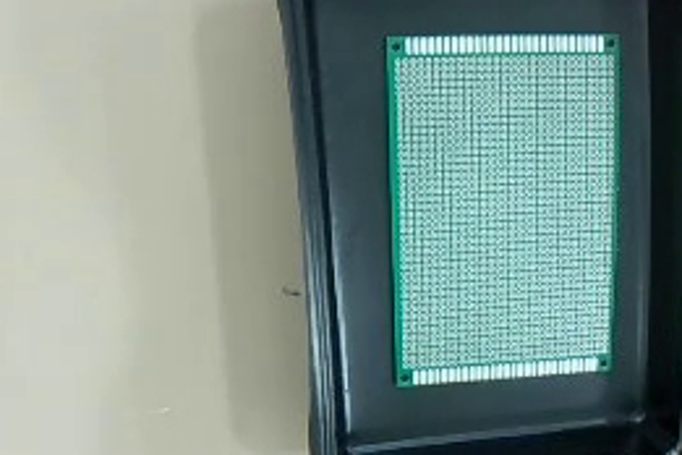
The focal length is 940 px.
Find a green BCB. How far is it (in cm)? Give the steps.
Pixel: (505, 210)
Opposite edges: (503, 35), (503, 377)
Apparent size = 377 − 35 = 342 px
True size ≈ 11.9 cm
Distance from the camera = focal length × true size / apparent size = 940 × 11.9 / 342 = 32.7 cm
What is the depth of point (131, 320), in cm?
32.1
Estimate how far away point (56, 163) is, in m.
0.30
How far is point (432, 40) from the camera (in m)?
0.29
